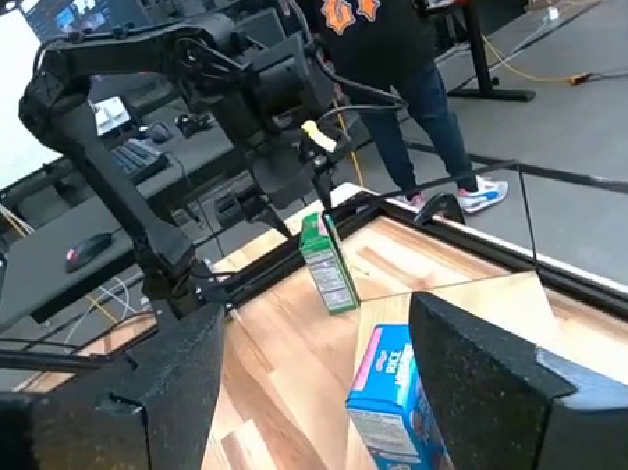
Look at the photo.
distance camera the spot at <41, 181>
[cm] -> 308 cm
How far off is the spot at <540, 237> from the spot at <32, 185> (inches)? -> 125 in
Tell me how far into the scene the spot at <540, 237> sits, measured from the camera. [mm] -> 1994 mm
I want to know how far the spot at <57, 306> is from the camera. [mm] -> 960 mm
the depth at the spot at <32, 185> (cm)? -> 307 cm
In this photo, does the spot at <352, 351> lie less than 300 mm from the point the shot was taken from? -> no
